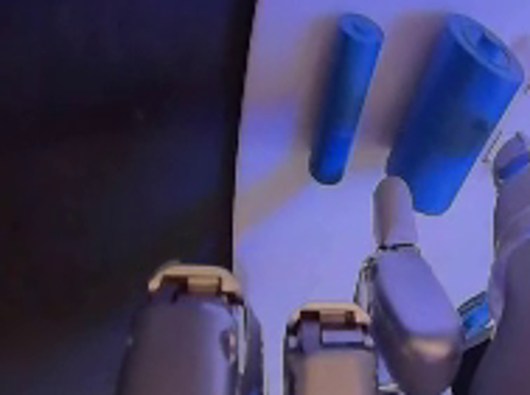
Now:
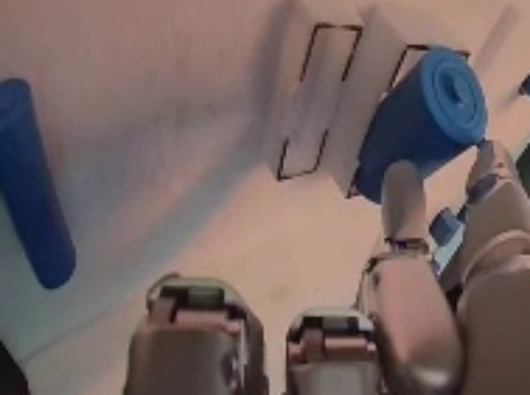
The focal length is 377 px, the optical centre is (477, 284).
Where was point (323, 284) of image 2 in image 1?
[456, 272]
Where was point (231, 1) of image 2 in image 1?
[492, 21]
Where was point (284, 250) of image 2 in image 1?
[447, 227]
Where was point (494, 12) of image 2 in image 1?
out of view
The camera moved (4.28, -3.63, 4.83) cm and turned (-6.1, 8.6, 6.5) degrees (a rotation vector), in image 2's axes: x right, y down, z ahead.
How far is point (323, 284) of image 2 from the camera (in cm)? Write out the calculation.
Match in image 1: (456, 272)
Lens distortion: too large to triangulate
Estimated depth ≈ 25.5 cm
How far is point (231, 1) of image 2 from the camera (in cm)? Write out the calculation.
Match in image 1: (492, 21)
Lens distortion: too large to triangulate
Estimated depth ≈ 7.8 cm
